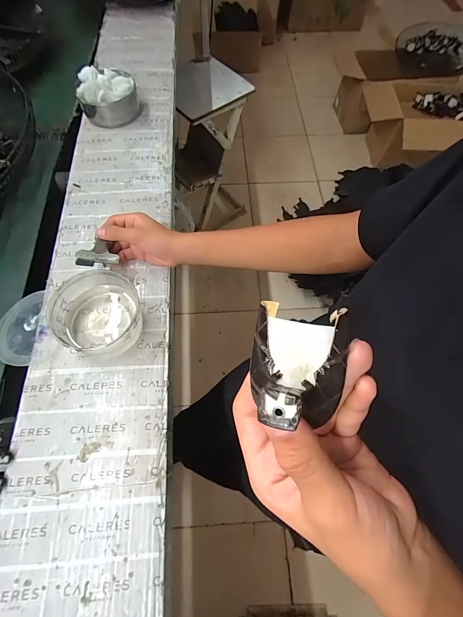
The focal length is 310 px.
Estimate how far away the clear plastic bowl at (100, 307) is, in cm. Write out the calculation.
Edges: (46, 314), (142, 314)
Physical span ~ 13.6 cm
Apparent span = 142 - 46 = 96 px
Distance = focal length * physical span / apparent span = 310 * 13.6 / 96 = 43.9 cm
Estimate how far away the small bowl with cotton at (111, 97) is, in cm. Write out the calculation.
Edges: (76, 96), (137, 96)
Physical span ~ 12.8 cm
Apparent span = 137 - 76 = 61 px
Distance = focal length * physical span / apparent span = 310 * 12.8 / 61 = 65.0 cm
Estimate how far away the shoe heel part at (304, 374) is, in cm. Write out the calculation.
Edges: (277, 302), (277, 429)
Physical span ~ 5.9 cm
Apparent span = 429 - 302 = 127 px
Distance = focal length * physical span / apparent span = 310 * 5.9 / 127 = 14.4 cm
